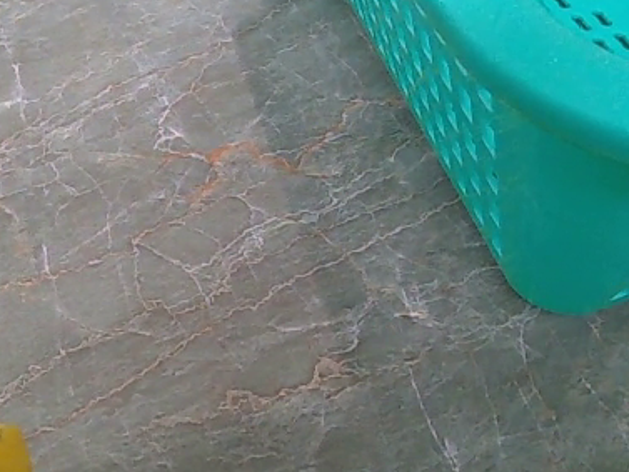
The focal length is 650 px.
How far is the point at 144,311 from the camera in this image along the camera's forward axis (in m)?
0.18

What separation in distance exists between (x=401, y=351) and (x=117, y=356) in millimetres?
73

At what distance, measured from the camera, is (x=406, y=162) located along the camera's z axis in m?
0.20

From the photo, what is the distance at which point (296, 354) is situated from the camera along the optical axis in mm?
169

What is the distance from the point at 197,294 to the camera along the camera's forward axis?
181mm

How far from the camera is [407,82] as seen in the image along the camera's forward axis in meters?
0.19

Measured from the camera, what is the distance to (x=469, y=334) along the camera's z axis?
0.17m

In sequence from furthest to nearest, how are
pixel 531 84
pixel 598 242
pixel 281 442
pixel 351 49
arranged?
pixel 351 49, pixel 281 442, pixel 598 242, pixel 531 84

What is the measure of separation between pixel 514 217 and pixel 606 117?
0.07m

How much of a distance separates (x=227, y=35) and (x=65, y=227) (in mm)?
99

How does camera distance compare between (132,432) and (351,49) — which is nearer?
(132,432)

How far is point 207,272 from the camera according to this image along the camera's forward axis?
185mm

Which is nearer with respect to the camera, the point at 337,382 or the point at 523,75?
the point at 523,75

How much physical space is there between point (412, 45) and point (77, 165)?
116 millimetres

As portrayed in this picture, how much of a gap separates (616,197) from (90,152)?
16.8 centimetres

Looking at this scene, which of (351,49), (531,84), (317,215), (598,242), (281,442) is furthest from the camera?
(351,49)

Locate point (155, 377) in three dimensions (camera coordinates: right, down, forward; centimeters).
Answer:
(-4.0, 3.6, 16.8)

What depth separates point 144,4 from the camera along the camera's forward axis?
0.27 metres

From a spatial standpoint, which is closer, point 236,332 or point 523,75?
point 523,75

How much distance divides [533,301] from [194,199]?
0.10 m

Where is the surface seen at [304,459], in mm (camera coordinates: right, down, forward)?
(-2, 52, 153)

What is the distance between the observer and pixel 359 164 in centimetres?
20.6

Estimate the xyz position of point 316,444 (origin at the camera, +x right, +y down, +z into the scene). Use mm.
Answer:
(1, 49, 155)
